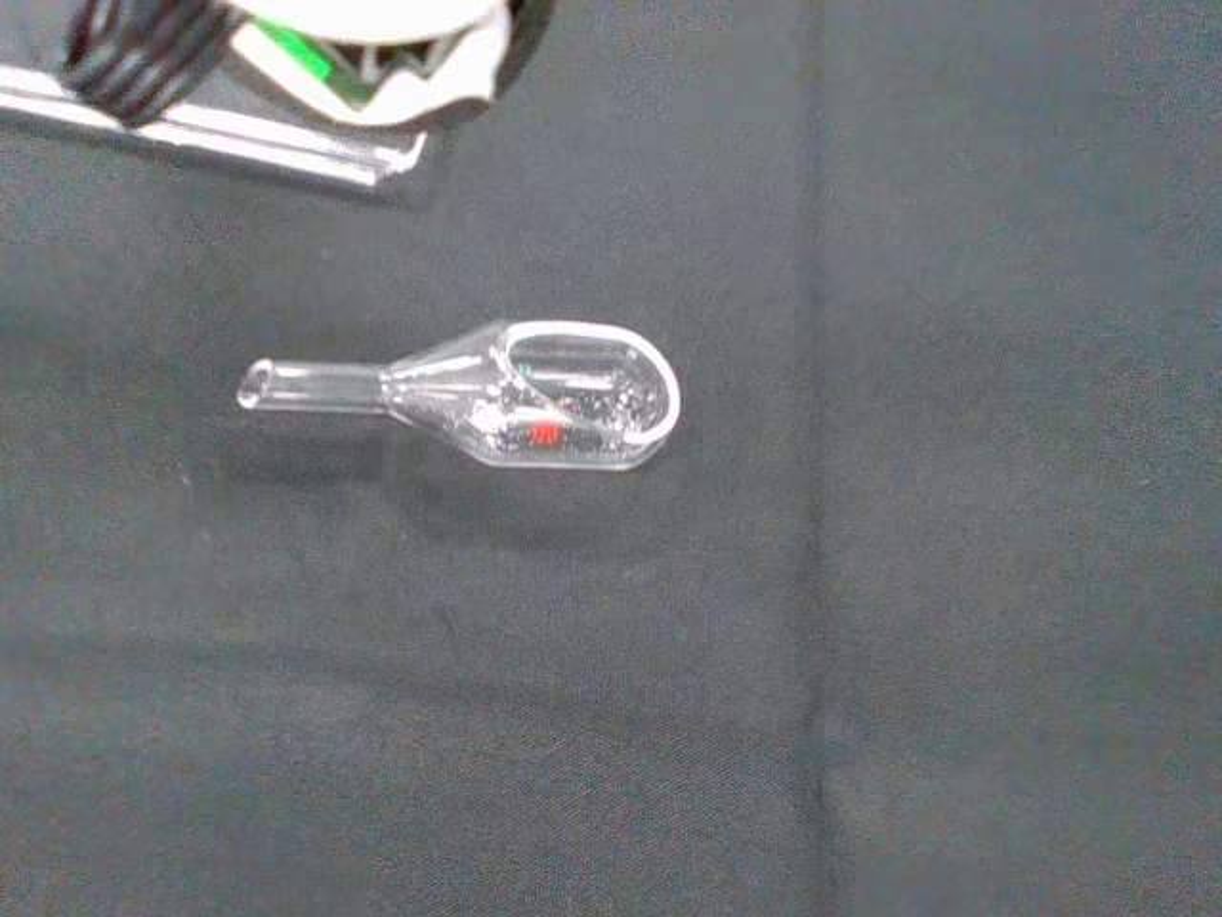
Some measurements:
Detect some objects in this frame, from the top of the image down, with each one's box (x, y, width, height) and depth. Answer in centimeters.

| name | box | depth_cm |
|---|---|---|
| clear glass tube | [0, 63, 426, 128] | 34.2 |
| clear glass scoop | [237, 321, 443, 149] | 29.4 |

